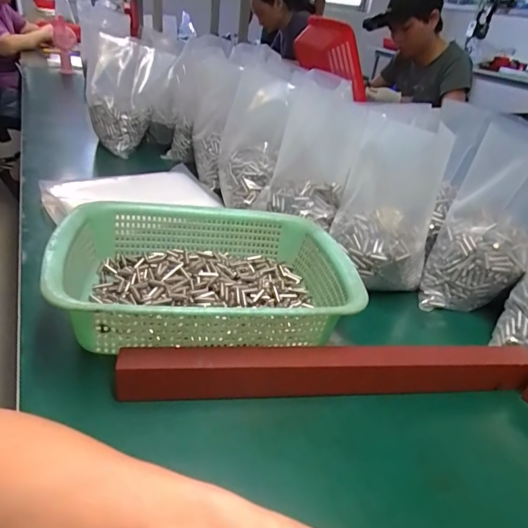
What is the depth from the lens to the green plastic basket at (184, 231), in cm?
45.0
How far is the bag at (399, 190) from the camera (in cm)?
52.5
